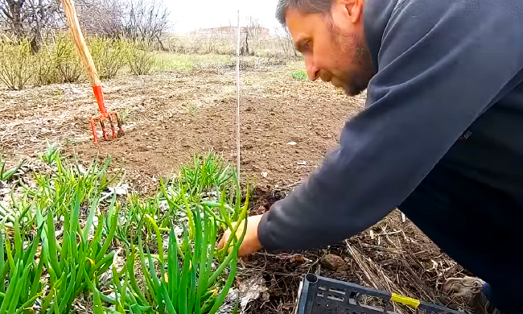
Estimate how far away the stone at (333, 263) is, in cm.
160.4
